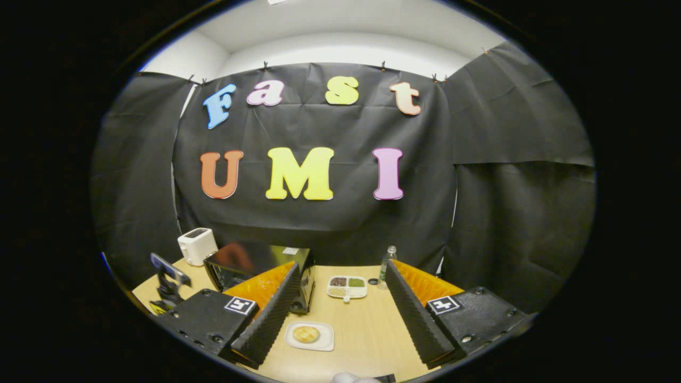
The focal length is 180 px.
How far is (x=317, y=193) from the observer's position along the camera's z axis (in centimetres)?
86.2

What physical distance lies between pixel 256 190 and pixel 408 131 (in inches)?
35.91

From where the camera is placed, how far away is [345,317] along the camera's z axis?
43.5 cm

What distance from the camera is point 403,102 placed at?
841mm

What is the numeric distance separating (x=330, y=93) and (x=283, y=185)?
667 mm

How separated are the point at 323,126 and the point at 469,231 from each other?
103.1 centimetres

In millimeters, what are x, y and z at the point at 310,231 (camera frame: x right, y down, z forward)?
(-160, 211, 851)

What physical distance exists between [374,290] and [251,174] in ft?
2.841

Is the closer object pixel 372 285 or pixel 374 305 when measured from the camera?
pixel 374 305

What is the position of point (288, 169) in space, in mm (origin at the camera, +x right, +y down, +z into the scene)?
(-274, -148, 847)

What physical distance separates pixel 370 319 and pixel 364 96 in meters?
1.216

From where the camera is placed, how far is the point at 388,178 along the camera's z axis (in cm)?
86.4

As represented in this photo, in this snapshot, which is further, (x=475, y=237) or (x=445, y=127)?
(x=445, y=127)

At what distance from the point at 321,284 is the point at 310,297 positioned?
0.115 meters

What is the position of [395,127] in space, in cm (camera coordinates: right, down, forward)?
(30.4, -43.4, 85.9)

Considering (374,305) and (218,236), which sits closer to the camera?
(374,305)

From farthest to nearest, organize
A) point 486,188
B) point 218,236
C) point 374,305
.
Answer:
point 218,236 → point 486,188 → point 374,305

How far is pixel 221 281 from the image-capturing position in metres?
0.415

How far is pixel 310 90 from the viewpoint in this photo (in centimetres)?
81.2

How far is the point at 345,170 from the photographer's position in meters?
0.862

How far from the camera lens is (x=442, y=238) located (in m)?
0.896

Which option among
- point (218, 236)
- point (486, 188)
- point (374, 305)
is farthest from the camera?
point (218, 236)

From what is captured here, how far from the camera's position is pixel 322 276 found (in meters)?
0.693
